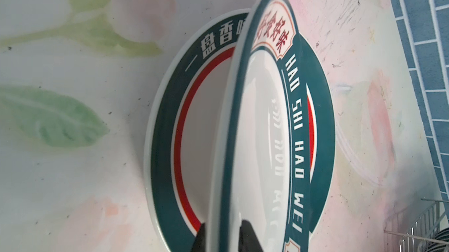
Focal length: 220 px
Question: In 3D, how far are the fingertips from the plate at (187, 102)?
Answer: 8.1 centimeters

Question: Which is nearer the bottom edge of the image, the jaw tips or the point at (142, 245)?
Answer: the point at (142, 245)

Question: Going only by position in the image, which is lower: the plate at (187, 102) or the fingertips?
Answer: the fingertips

